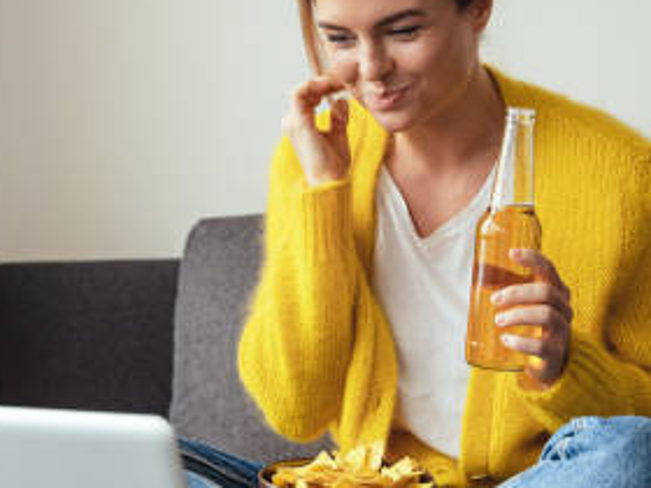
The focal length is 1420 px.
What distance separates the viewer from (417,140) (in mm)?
1657

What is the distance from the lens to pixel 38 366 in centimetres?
213

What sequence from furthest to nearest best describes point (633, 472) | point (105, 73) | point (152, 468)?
point (105, 73) > point (633, 472) > point (152, 468)

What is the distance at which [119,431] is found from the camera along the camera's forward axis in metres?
0.86

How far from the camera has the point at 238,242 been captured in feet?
6.34

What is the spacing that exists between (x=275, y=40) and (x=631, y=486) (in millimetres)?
1254

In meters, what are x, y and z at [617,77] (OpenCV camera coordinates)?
(0.42, -0.24, 2.06)

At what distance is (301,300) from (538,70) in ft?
2.26

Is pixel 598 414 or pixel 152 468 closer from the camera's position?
pixel 152 468

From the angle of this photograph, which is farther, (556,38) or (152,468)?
(556,38)

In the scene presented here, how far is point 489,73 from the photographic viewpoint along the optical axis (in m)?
1.68

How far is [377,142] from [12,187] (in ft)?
3.39

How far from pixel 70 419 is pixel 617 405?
2.25ft

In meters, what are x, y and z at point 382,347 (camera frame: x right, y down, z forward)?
(0.06, 0.11, 1.58)

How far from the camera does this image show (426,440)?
1.57 meters

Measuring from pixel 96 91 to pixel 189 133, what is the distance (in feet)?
0.65

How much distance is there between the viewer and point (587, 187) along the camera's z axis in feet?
5.00

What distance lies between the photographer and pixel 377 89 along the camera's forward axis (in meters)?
1.47

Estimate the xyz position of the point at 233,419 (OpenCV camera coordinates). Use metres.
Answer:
(-0.12, 0.23, 1.84)

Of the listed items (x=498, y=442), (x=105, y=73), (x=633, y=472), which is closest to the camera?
(x=633, y=472)

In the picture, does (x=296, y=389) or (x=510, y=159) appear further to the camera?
(x=296, y=389)

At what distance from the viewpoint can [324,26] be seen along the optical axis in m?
1.50

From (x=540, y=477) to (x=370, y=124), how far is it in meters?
0.58
